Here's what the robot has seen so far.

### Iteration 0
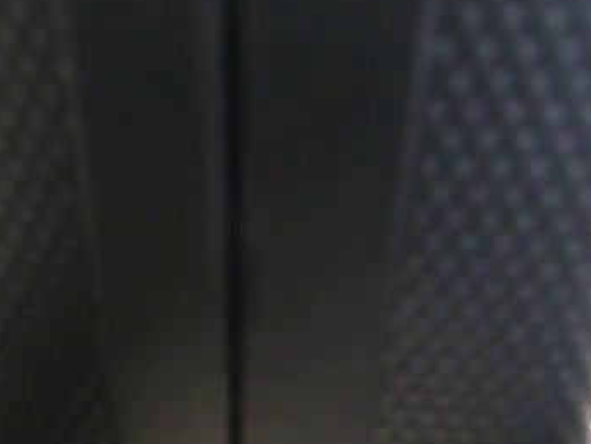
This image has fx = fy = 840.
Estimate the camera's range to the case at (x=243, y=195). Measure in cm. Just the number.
6.1
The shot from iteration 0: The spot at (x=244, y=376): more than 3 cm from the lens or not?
Yes.
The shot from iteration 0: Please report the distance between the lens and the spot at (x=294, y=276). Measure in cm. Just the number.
6.4

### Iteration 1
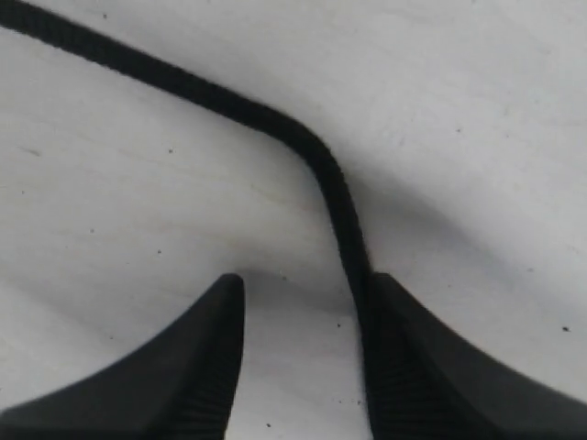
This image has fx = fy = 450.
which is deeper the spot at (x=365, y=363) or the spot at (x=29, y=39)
spot at (x=365, y=363)

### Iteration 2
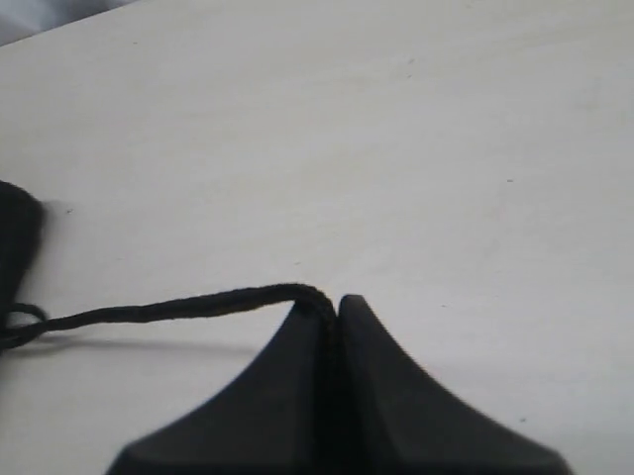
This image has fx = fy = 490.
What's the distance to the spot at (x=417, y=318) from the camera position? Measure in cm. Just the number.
31.5
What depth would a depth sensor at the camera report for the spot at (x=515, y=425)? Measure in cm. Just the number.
27.8

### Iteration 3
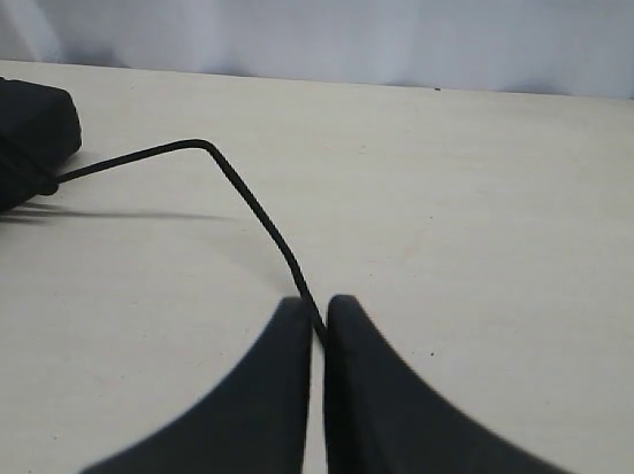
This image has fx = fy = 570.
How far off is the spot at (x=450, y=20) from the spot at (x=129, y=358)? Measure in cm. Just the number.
52.5
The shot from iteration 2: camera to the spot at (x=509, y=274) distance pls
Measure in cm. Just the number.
30.8
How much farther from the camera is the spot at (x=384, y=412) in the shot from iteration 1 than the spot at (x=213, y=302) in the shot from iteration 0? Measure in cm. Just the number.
3.5
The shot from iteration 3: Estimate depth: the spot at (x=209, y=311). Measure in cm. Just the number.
37.4
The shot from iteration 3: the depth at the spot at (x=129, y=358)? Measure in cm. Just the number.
33.9
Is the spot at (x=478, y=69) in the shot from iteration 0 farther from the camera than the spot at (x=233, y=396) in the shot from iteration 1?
No.
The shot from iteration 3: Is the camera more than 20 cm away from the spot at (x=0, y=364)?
Yes.
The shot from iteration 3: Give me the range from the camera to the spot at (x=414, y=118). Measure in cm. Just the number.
63.4
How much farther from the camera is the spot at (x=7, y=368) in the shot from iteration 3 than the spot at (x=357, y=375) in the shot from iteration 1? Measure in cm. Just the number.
19.0
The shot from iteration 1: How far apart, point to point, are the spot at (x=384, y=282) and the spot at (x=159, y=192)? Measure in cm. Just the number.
6.2
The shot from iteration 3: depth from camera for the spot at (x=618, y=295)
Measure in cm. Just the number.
41.8
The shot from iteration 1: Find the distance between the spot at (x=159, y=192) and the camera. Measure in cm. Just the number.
11.8
